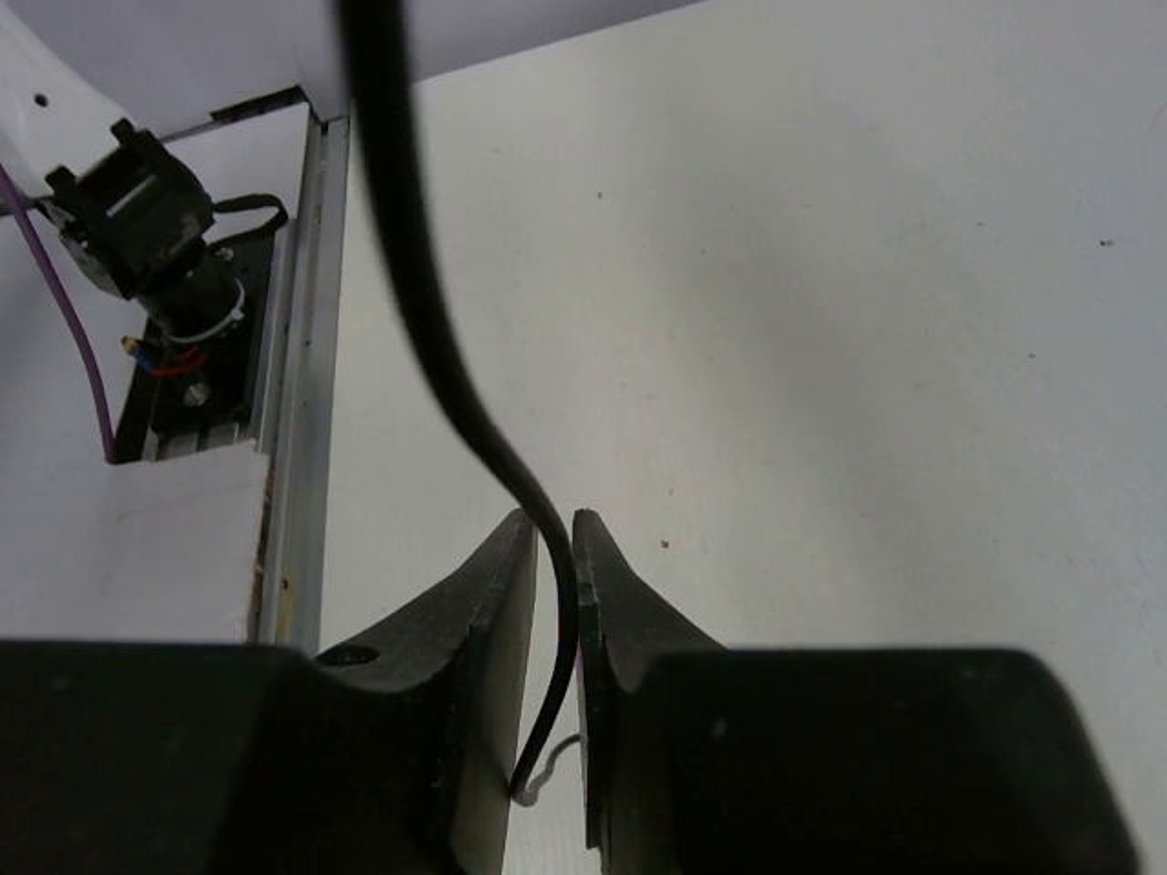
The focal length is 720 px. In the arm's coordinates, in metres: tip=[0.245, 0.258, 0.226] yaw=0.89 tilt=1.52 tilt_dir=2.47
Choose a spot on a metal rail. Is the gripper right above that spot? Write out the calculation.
Metal rail: at (301, 365)
Going straight down, the gripper lands at: (643, 760)
Offset right in the image ≈ -0.235 m
Offset up in the image ≈ 0.276 m
Image right, in the arm's axes = (cos(yaw), sin(yaw)) = (cos(0.89), sin(0.89)) = (0.629, 0.777)
Image up, in the arm's axes = (-sin(yaw), cos(yaw)) = (-0.777, 0.629)
Move = offset right · image right + offset up · image up = -0.235 · (0.629, 0.777) + 0.276 · (-0.777, 0.629) = (-0.362, -0.009) m
New position = tip + move = (0.245, 0.258) + (-0.362, -0.009) = (-0.117, 0.249) m
Length of the move = √((-0.362)² + (-0.009)²) = 0.362 m
Lined up (within 0.02 m)? 0.362 ≥ 0.02, so no
